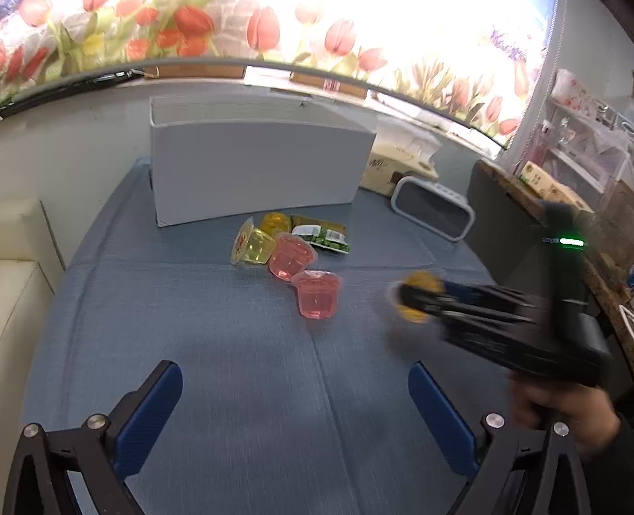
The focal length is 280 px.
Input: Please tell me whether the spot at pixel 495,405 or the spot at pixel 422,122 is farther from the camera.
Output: the spot at pixel 422,122
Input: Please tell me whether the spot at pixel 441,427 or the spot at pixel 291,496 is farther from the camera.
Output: the spot at pixel 291,496
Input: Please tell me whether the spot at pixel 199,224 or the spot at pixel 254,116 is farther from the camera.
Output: the spot at pixel 254,116
